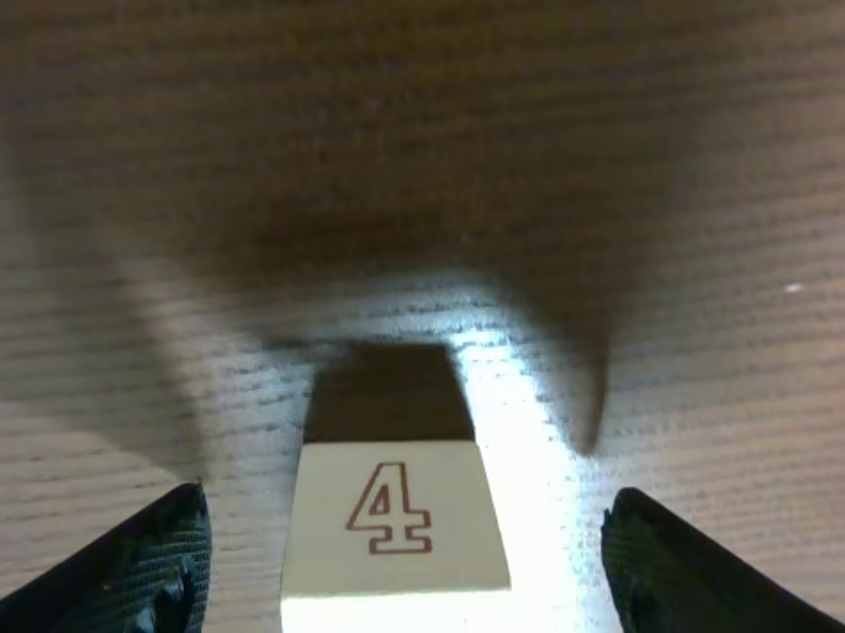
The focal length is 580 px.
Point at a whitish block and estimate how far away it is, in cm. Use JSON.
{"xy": [394, 567], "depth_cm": 7.6}
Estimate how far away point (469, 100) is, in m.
0.075
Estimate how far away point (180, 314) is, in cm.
8.6
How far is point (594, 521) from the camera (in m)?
0.113
